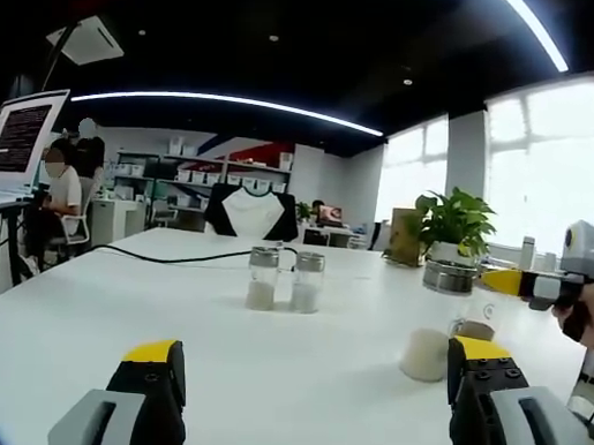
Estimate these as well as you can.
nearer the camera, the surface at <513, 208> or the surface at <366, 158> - The surface at <513, 208>.
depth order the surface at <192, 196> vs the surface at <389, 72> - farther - The surface at <192, 196>.
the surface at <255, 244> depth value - 0.99 m.
